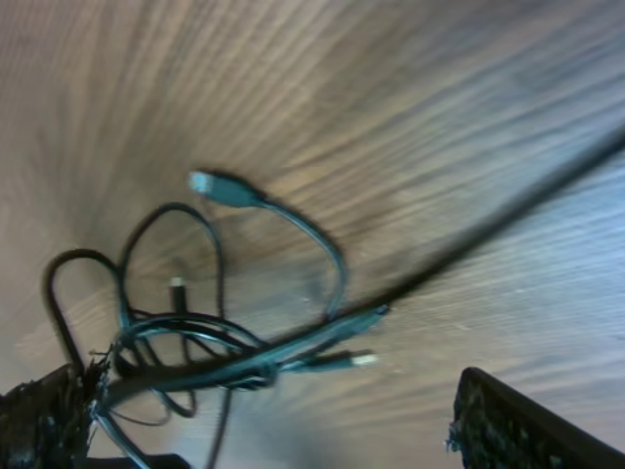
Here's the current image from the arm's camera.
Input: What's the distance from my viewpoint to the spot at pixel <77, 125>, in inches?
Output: 10.6 in
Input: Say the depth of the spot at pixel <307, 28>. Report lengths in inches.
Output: 7.0 in
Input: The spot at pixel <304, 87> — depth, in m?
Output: 0.194 m
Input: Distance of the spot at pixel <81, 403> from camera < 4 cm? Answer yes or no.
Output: no
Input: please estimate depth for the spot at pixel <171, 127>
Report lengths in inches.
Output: 9.4 in
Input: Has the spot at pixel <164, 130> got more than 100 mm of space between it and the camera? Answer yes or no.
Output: yes
